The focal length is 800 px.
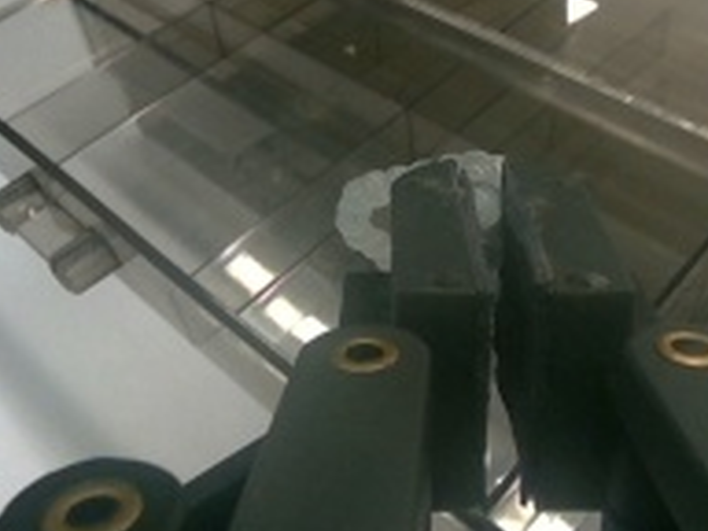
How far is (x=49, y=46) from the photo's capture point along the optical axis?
0.255m

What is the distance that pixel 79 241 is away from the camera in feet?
0.525

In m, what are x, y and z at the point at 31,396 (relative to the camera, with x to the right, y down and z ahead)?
(-0.094, 0.038, 0.245)

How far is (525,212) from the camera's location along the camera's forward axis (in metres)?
0.090

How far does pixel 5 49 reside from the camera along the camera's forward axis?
25.0 cm

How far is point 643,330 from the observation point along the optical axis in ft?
0.248

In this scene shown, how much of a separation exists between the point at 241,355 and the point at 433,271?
2.47 inches

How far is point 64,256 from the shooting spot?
15.9 cm

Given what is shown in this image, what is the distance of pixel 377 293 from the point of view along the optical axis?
97 mm

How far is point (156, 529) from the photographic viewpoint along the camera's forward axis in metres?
0.058

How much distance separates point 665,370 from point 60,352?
220 mm

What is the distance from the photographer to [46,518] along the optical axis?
0.196ft

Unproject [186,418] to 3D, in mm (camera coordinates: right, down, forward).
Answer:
(-47, 43, 234)

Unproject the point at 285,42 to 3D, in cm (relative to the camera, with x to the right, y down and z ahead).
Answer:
(-1.7, -5.7, 20.4)
